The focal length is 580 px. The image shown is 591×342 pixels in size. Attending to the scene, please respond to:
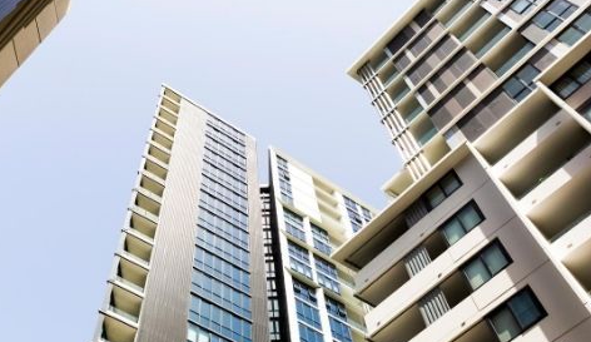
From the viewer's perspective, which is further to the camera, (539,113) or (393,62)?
(393,62)

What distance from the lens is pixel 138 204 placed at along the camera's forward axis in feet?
152

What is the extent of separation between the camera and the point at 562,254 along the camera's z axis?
2100cm

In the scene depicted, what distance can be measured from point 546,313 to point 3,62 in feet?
60.5

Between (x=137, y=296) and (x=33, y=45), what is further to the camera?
(x=137, y=296)

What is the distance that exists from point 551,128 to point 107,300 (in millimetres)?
26115

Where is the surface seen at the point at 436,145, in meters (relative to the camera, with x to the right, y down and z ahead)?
(7.86, -1.39, 33.67)

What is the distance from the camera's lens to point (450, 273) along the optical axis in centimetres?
2523

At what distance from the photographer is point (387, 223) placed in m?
31.2

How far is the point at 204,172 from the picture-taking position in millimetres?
58625

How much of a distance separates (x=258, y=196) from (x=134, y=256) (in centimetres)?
2297

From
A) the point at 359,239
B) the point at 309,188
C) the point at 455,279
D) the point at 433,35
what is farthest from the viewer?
the point at 309,188

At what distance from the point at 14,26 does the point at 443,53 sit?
30.9m

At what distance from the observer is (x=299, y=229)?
5982 cm

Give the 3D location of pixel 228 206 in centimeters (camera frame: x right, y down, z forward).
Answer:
(-658, 344, 5656)

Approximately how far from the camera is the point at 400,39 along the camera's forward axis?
1755 inches

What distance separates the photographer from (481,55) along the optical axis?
117 feet

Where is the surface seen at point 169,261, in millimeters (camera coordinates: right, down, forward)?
(-9167, 6569, 41684)

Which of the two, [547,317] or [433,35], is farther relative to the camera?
[433,35]

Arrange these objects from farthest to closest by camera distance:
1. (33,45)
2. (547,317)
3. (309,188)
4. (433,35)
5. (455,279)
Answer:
(309,188) → (433,35) → (455,279) → (547,317) → (33,45)

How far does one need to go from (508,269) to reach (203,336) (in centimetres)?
2204

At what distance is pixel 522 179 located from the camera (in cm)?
2601

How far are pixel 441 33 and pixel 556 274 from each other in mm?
23070
